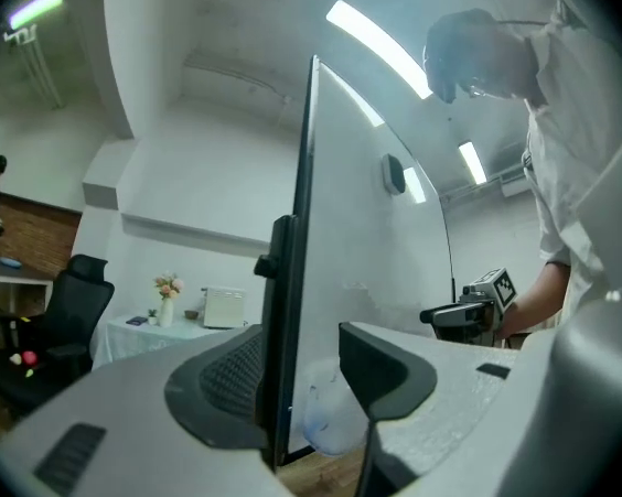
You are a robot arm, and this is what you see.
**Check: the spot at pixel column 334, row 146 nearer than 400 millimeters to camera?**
Yep

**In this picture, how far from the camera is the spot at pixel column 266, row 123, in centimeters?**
182.4 centimeters

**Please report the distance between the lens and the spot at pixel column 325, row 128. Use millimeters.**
271 millimeters

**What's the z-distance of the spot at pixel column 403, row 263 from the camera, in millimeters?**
372 millimeters

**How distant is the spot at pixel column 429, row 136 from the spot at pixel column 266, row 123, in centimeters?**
251.3 centimeters

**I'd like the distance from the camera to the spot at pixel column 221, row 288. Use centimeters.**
93.1 centimeters

